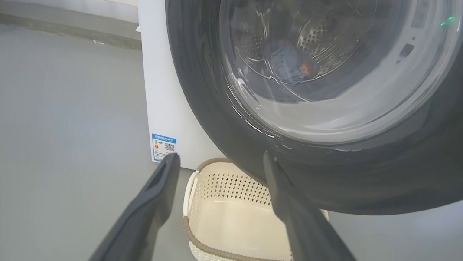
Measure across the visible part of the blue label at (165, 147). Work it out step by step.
Physical size ≈ 6.6 cm
Edges: (152, 147), (176, 147)
Size in pixels = 176 − 152 = 24 px
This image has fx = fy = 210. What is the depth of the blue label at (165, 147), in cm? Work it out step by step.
Depth = focal length × physical size / size in pixels = 210 × 6.6 / 24 = 57.8 cm
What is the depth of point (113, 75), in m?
0.85
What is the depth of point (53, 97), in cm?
71.8
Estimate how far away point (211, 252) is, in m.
0.34
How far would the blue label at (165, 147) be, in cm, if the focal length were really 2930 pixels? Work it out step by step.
Depth = focal length × physical size / size in pixels = 2930 × 6.6 / 24 = 805.8 cm
